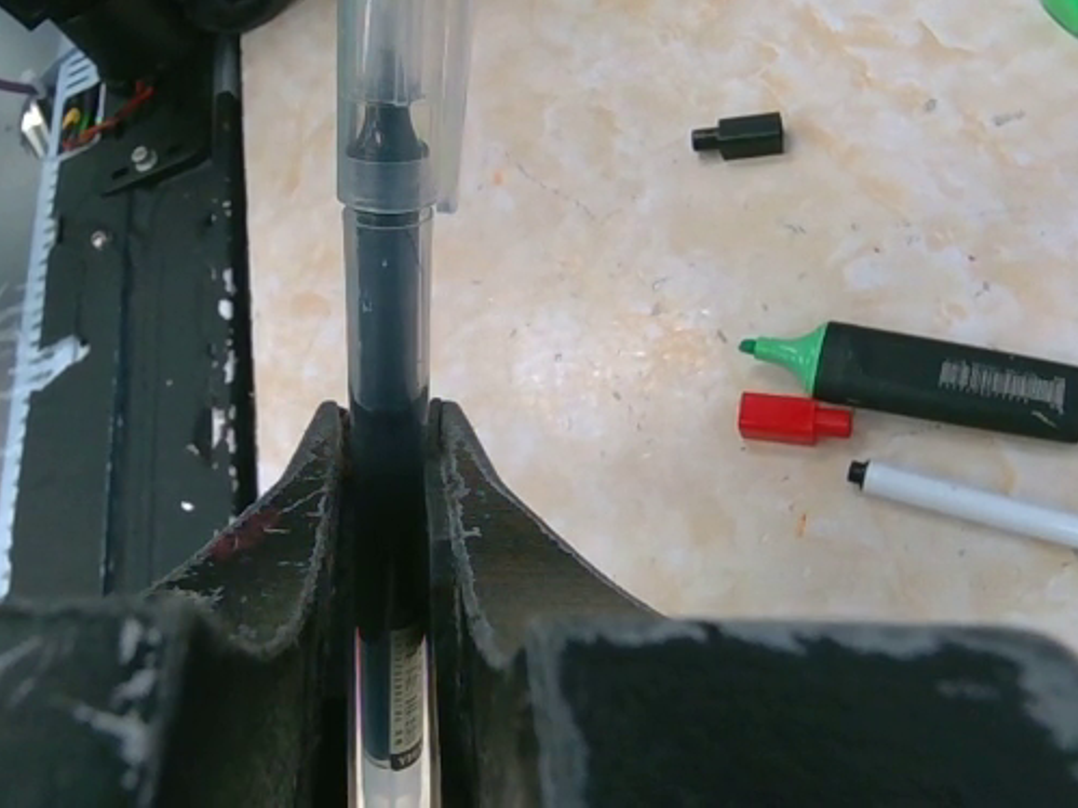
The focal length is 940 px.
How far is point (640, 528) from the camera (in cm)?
31.2
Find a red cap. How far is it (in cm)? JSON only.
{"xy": [791, 420], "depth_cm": 29.8}
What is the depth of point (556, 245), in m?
0.381
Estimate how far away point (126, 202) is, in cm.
50.0
